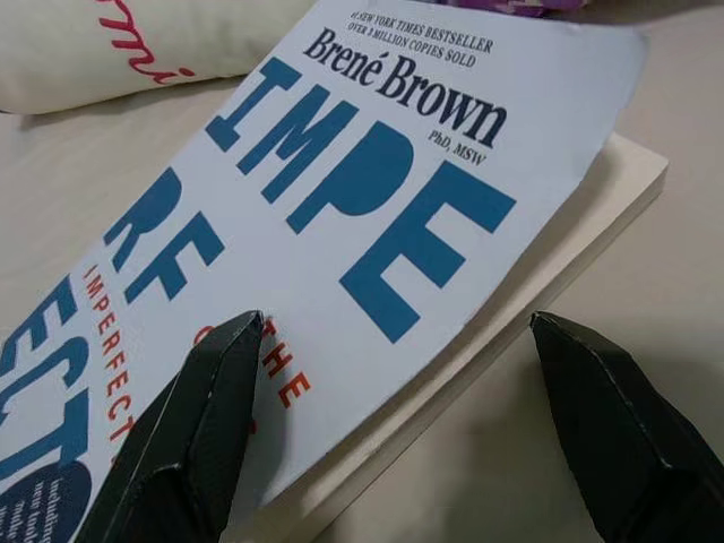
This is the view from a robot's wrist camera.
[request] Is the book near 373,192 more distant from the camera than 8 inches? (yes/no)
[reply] no
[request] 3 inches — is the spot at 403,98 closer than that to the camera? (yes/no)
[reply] no
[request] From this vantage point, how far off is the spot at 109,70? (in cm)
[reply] 25.2 centimeters
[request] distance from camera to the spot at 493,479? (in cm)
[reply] 10.5 centimeters
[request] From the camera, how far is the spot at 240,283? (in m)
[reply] 0.132 meters
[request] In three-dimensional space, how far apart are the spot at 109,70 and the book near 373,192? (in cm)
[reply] 21.1 centimeters
